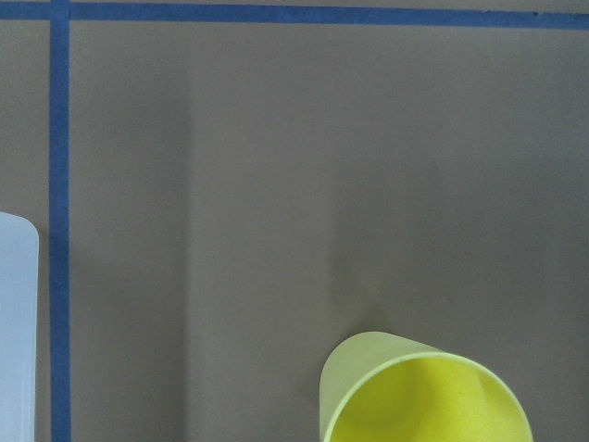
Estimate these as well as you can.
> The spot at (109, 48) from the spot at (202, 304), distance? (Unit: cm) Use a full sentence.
In the real scene, the spot at (109, 48) and the spot at (202, 304) are separated by 14.4 cm, point to point.
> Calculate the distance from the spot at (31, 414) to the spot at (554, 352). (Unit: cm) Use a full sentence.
From the spot at (31, 414) to the spot at (554, 352) it is 28.1 cm.
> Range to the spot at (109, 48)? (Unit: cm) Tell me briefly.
The depth of the spot at (109, 48) is 22.9 cm.
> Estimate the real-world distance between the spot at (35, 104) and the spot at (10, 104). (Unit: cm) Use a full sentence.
Between the spot at (35, 104) and the spot at (10, 104), the distance is 1.3 cm.
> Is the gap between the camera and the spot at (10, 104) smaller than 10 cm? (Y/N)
N.
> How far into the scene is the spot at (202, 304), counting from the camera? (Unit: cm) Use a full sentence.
The distance between the lens and the spot at (202, 304) is 22.7 cm.
